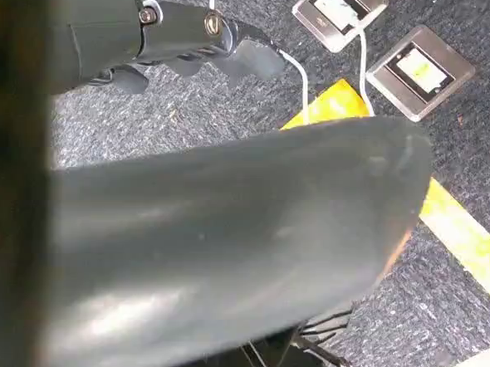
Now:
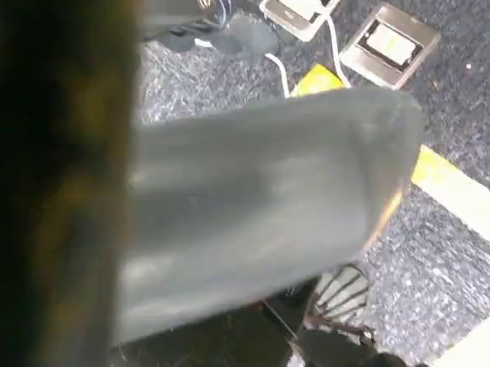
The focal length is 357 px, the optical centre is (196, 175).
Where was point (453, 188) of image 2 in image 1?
[455, 228]
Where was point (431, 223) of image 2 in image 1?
[427, 259]
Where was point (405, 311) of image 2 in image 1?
[384, 339]
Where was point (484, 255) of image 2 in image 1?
[474, 299]
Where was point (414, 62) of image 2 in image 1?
[442, 93]
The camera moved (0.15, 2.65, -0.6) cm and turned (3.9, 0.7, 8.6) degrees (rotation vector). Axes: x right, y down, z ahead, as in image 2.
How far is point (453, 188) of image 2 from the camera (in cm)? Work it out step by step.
In image 1: (455, 228)
Lens distortion: small
Without the rotation = (455, 228) rotated by (-3.9, -0.7, -8.6) degrees = (457, 213)
Parallax in y = 213 - 188 = 25 px
Pixels from centre = 213 - 175 = 38 px
Depth = (focal length · move down - pixels from centre · move ahead) / parallax = (357 · 2.65 - 38 · (-0.6)) / 25 = (946.05 - (-22.8)) / 25 = 968.85 / 25 = 38.8 cm
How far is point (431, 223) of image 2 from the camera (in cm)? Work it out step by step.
In image 1: (427, 259)
Lens distortion: small
Without the rotation = (427, 259) rotated by (-3.9, -0.7, -8.6) degrees = (436, 248)
Parallax in y = 248 - 223 = 25 px
Pixels from centre = 248 - 175 = 73 px
Depth = (focal length · move down - pixels from centre · move ahead) / parallax = (357 · 2.65 - 73 · (-0.6)) / 25 = (946.05 - (-43.8)) / 25 = 989.85 / 25 = 39.6 cm
